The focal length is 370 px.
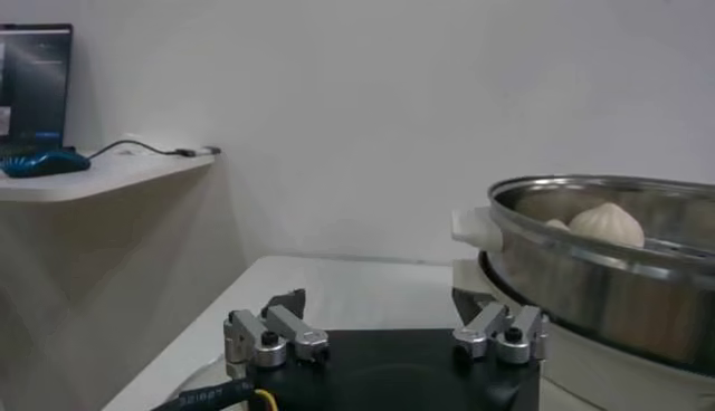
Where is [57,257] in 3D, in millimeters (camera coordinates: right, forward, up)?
(-710, 849, -113)

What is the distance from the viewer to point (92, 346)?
91.1 cm

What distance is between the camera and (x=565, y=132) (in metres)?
0.623

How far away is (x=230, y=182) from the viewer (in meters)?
0.742

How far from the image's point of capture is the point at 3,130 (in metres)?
0.726

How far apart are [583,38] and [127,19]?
2.660ft

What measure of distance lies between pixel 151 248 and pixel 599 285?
842 mm

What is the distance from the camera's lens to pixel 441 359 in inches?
6.22

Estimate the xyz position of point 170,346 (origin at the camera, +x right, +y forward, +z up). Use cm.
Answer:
(-25.0, 47.7, -18.0)

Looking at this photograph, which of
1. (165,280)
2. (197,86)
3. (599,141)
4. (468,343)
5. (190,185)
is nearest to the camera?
(468,343)

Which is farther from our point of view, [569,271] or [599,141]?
[599,141]

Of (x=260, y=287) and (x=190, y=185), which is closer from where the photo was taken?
(x=260, y=287)

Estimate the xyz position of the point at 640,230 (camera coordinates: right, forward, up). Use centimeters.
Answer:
(30.2, 39.2, -2.3)

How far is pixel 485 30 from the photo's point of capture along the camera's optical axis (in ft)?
1.975

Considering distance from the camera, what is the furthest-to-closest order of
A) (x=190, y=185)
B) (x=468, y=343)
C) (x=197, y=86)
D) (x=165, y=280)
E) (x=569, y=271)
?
(x=165, y=280) → (x=190, y=185) → (x=197, y=86) → (x=569, y=271) → (x=468, y=343)

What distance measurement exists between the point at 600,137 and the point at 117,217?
967 mm

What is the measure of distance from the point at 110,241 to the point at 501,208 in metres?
0.853

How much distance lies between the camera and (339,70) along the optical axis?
2.148 ft

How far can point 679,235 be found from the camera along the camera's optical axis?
0.415 meters

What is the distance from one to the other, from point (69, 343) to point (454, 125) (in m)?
1.058

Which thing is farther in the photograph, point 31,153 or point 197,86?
point 197,86

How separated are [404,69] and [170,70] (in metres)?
0.449

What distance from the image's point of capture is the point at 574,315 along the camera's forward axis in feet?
0.863
